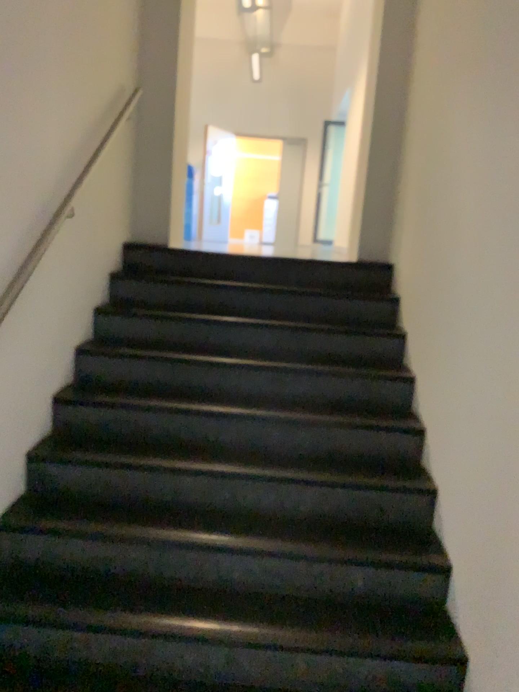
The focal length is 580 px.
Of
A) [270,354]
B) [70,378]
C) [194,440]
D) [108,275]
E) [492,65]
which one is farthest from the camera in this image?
[108,275]

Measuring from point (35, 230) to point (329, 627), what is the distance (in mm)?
1780

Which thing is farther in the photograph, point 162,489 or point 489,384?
point 162,489

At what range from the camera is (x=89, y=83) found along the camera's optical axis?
270cm

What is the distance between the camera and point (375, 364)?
9.86 ft

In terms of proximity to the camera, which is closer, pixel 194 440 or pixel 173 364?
pixel 194 440

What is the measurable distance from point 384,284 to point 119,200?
1.65m

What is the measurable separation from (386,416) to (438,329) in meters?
0.51

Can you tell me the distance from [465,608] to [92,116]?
8.42ft

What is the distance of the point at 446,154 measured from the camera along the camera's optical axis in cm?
253

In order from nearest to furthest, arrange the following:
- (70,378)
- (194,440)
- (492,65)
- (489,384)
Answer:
(489,384)
(492,65)
(194,440)
(70,378)

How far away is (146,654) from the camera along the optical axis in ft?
6.23

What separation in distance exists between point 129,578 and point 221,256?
6.69 ft

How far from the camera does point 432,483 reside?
7.69ft

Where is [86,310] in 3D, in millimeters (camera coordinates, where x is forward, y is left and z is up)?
(2957, 874, 140)

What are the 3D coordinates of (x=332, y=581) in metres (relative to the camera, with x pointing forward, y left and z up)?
(2.12, -0.27, -0.88)

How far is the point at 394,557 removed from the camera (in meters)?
2.14

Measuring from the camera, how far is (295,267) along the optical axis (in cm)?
357

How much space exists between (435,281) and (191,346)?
1254 millimetres

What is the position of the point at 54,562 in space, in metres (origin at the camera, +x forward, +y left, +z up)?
(2.14, 0.75, -0.82)

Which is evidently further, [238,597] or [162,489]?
[162,489]

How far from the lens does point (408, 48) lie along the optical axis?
356 cm

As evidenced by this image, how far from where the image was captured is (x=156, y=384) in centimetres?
280
